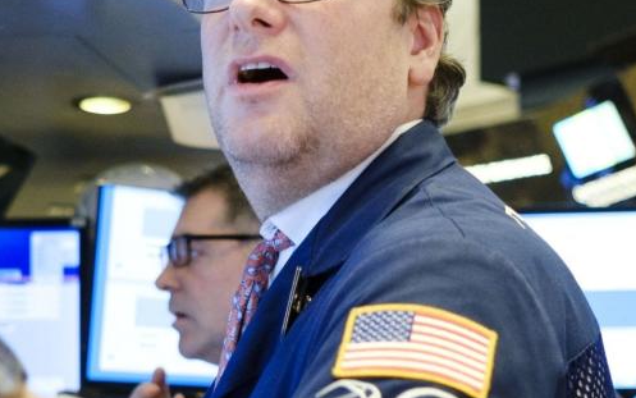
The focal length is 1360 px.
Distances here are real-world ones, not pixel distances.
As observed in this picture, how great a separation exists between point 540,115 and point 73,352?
11.2ft

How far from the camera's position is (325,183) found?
145cm

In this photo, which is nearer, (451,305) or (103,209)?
(451,305)

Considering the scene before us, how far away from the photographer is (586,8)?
20.5ft

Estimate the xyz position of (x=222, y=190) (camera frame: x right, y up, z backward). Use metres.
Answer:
(-0.20, 0.02, -2.81)

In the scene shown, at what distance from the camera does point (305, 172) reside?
56.8 inches

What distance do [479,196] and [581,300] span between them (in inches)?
5.8

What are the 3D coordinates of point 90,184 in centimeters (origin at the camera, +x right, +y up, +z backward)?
(-56, 3, -334)

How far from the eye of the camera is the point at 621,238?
278 centimetres

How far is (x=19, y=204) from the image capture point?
3549 mm

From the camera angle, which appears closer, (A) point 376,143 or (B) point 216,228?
(A) point 376,143

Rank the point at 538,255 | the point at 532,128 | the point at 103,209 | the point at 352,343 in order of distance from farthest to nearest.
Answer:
the point at 532,128 → the point at 103,209 → the point at 538,255 → the point at 352,343

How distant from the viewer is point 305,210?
4.81 ft

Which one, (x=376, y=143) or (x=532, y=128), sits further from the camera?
(x=532, y=128)

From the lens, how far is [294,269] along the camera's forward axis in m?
1.30

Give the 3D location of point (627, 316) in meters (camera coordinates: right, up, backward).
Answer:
(0.63, -0.24, -2.76)

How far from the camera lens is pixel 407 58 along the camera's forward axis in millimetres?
1550

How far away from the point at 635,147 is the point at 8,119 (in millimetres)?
3188

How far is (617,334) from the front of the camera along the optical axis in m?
2.75

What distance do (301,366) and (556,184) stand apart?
16.1ft

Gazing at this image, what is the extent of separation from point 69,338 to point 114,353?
0.34 feet

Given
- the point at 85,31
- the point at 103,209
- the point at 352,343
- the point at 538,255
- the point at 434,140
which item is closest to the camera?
the point at 352,343

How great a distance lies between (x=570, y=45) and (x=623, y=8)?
0.33 meters
